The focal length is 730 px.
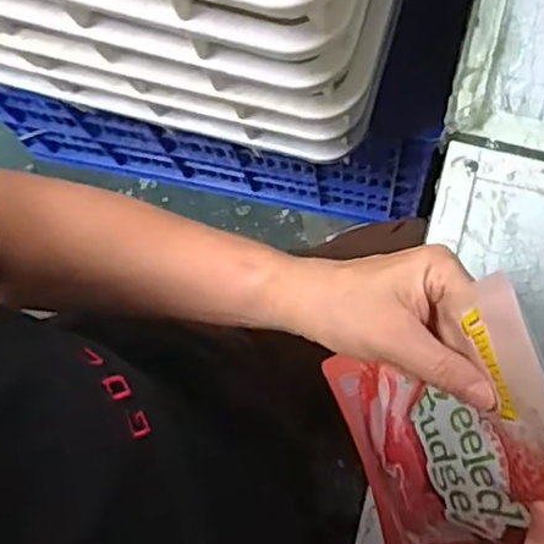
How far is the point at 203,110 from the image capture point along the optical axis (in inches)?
28.59

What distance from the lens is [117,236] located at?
0.429 meters

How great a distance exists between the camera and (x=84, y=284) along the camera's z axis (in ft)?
1.419

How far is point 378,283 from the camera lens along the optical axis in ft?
1.237

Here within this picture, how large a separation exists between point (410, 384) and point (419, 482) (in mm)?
57

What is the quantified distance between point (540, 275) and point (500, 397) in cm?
22.2

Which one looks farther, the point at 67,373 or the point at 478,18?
the point at 478,18

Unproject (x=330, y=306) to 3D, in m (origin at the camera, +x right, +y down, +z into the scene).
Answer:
(0.031, 0.018, 0.382)

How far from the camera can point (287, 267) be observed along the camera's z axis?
0.410 meters

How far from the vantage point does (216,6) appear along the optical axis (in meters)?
0.530

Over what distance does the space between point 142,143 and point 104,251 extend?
697 millimetres

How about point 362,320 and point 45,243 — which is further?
point 45,243

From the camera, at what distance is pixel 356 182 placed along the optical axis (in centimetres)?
106.4

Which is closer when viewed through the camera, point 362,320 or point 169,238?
point 362,320

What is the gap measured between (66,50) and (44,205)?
0.971ft

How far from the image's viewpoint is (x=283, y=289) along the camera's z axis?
0.402 metres

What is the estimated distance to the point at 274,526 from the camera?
0.609 metres

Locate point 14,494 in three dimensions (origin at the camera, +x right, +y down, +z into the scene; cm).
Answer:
(-9.2, 8.0, 27.6)

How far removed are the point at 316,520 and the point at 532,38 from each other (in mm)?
438

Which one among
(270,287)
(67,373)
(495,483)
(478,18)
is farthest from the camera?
(478,18)

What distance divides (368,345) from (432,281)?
47 millimetres

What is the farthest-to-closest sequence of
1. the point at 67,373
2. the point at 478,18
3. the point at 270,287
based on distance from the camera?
1. the point at 478,18
2. the point at 270,287
3. the point at 67,373

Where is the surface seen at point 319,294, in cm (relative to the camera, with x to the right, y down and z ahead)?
(2.6, 1.2, 38.7)
